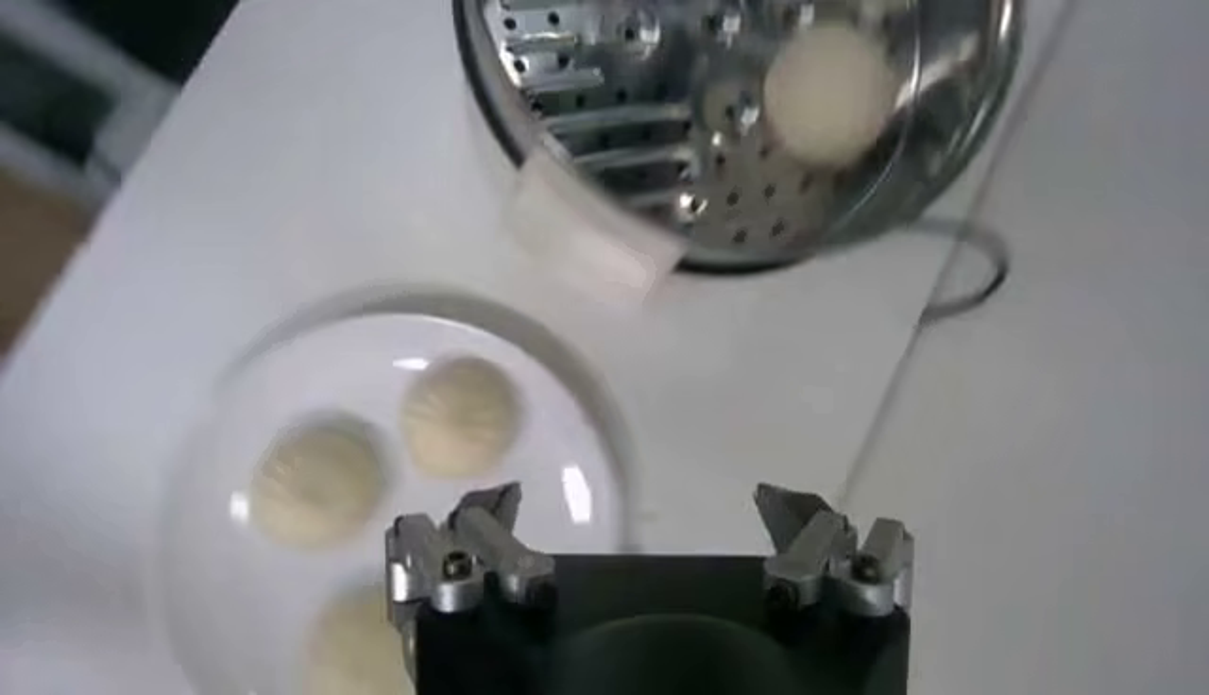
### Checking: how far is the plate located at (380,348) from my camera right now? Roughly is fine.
410 millimeters

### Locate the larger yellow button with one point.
I don't see any larger yellow button in this image.

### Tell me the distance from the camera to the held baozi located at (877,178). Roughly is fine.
The camera can't see the held baozi from here.

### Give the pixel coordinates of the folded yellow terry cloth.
I can't answer that: there isn't a folded yellow terry cloth in the photo.

